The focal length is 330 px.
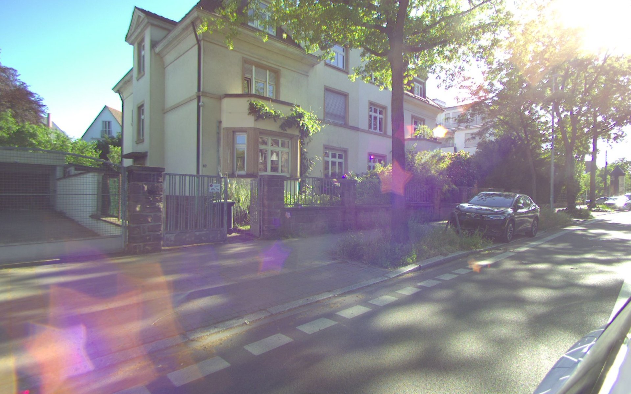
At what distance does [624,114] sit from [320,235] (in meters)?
34.8

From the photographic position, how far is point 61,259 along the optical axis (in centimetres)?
621

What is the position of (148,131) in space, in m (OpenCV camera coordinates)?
(-7.95, -2.88, 15.89)

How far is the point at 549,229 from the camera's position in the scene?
1445 cm

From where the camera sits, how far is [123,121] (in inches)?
862

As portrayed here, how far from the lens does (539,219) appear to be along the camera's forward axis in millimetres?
12474

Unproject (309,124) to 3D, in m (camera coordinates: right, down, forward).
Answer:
(-0.07, -3.02, 14.93)

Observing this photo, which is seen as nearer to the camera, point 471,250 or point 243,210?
point 471,250

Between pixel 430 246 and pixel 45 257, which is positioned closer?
pixel 45 257

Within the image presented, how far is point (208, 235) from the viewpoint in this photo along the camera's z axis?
8202mm

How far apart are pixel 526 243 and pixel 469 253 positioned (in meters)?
3.14

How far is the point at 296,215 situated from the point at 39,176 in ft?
57.7

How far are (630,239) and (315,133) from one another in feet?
43.2

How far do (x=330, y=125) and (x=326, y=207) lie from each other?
8.45 meters

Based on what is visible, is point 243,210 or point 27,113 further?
point 27,113

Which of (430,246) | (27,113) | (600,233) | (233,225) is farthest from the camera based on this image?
(27,113)

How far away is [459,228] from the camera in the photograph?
1000cm

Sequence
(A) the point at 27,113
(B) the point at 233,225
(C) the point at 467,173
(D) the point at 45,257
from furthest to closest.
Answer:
(A) the point at 27,113 > (C) the point at 467,173 > (B) the point at 233,225 > (D) the point at 45,257

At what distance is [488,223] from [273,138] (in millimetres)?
9689

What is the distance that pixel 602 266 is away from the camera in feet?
22.9

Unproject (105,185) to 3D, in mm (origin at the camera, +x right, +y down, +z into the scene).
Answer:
(-6086, -213, 9675)

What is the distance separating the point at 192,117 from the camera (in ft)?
45.0

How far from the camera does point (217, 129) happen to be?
44.2 ft
